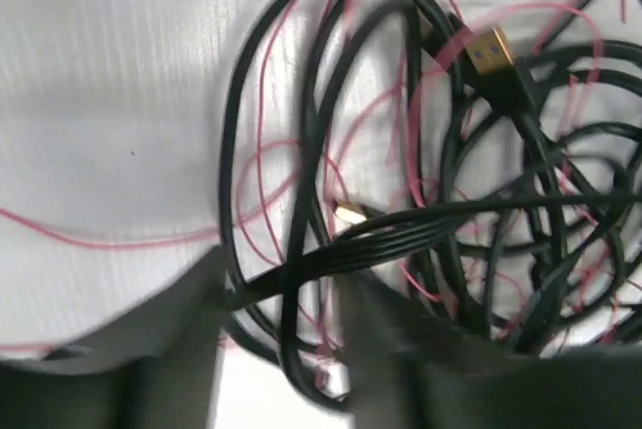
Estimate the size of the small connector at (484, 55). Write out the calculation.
Real span ~ 1.4 cm
Edge pixels: (472, 62), (508, 44)
Span in pixels = sqrt((508 - 472)**2 + (62 - 44)**2) = 40 px
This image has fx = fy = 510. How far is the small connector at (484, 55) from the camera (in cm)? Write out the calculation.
Distance = focal length * real span / span in pixels = 510 * 1.4 / 40 = 17.9 cm
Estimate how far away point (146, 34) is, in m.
0.172
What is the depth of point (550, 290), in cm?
20.4
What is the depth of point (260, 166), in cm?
19.5
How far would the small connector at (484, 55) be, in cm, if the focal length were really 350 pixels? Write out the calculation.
Distance = focal length * real span / span in pixels = 350 * 1.4 / 40 = 12.2 cm
